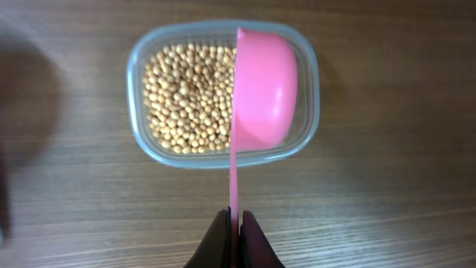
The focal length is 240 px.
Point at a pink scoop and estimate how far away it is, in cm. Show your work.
Location: (265, 93)
Edge pixels: (261, 149), (268, 33)
Span in pixels = √((268 − 261)² + (149 − 33)²) = 116 px
Physical span ≈ 5.3 cm
Depth = focal length × physical span ÷ span in pixels = 240 × 5.3 ÷ 116 = 11.0 cm
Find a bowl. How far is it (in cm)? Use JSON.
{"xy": [213, 33], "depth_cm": 19.7}
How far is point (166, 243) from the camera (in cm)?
27.5
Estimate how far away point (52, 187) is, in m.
0.255
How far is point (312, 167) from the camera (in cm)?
29.1
